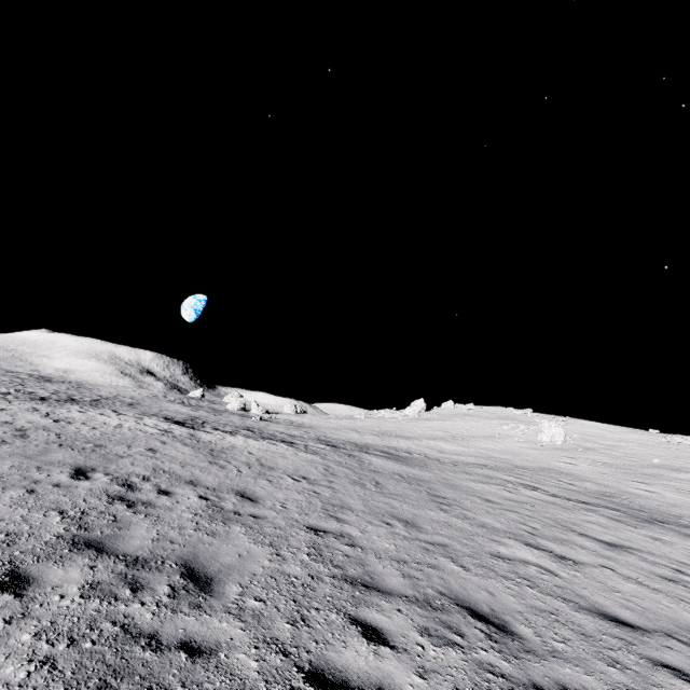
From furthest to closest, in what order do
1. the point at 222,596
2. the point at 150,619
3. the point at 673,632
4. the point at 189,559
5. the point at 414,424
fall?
the point at 414,424 → the point at 673,632 → the point at 189,559 → the point at 222,596 → the point at 150,619

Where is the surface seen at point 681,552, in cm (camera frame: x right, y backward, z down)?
(1009, -1033, 621)

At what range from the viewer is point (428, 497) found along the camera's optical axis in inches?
480

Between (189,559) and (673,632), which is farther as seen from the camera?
(673,632)

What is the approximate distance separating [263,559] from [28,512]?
3963mm

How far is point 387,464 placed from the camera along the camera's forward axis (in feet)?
61.3

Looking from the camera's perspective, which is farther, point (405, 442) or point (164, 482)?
point (405, 442)

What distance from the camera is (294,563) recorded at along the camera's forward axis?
18.5ft

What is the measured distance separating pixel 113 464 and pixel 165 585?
21.7 feet

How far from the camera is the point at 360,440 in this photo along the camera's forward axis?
31.7m

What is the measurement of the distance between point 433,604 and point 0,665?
4.90 metres

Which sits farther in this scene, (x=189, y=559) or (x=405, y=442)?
(x=405, y=442)

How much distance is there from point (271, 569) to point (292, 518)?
257 cm

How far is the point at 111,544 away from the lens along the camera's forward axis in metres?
5.15

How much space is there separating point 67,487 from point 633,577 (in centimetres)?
1243

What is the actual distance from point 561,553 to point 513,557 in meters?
1.78

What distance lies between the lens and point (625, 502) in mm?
16812

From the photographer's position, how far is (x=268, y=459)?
1434 cm

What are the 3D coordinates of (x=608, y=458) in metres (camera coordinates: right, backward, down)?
(23.65, -30.95, 10.20)

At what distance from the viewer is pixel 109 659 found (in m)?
3.09

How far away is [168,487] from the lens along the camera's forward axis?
834 cm

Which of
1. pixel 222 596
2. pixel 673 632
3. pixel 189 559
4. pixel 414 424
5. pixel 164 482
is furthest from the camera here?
pixel 414 424

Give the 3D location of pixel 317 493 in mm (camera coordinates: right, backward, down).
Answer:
(-825, -10352, 4448)
